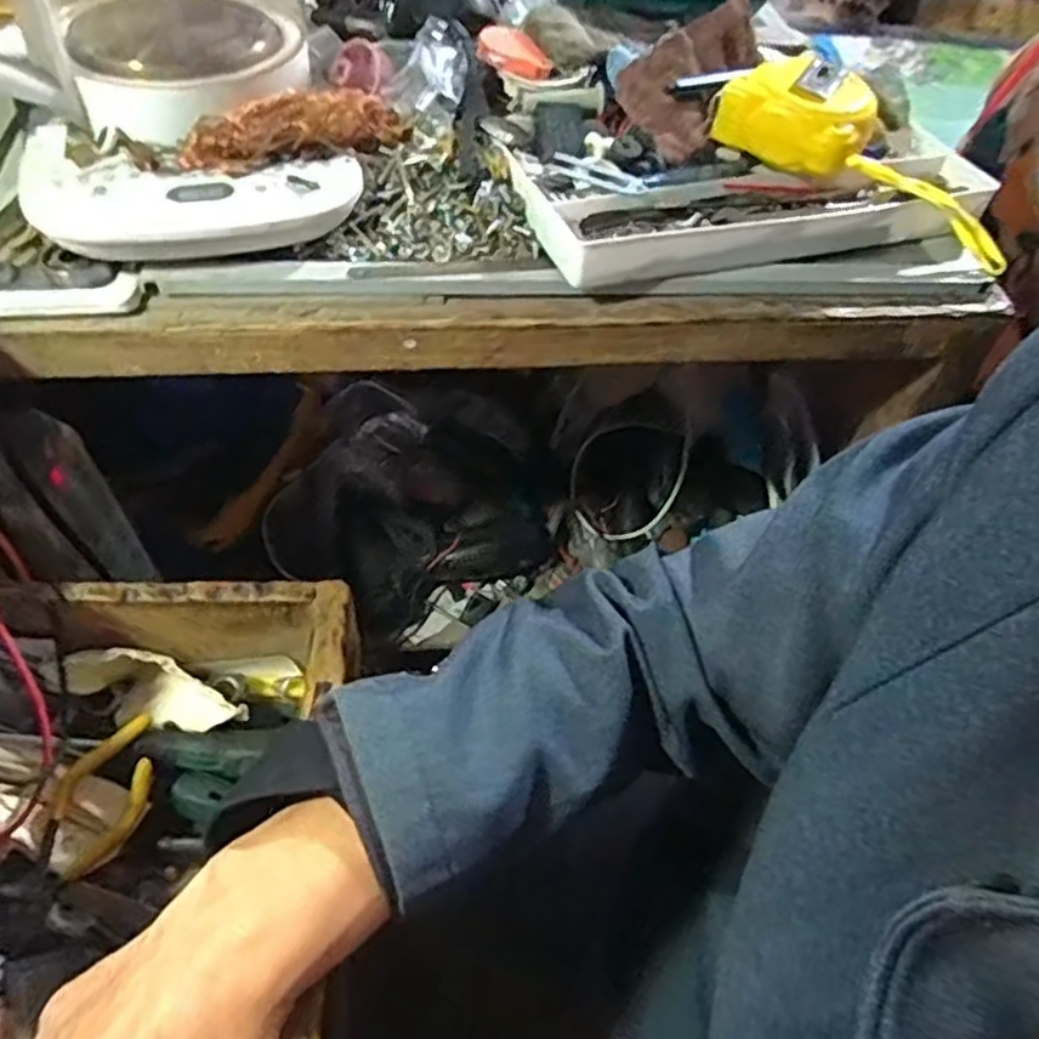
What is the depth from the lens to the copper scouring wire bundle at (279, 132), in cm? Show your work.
Edge pixels: (176, 159), (403, 120)
Physical span across the line of sight ≈ 12.6 cm
Span in the image = √((403 - 176)² + (159 - 120)²) = 230 px
Focal length ≈ 810 px
Depth = focal length · physical span / span in the image = 810 · 12.6 / 230 = 44.4 cm
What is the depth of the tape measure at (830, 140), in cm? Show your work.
Edge pixels: (712, 115), (1005, 259)
Physical span across the line of sight ≈ 19.0 cm
Span in the image = √((1005 - 712)² + (259 - 115)²) = 326 px
Depth = focal length · physical span / span in the image = 810 · 19.0 / 326 = 47.2 cm
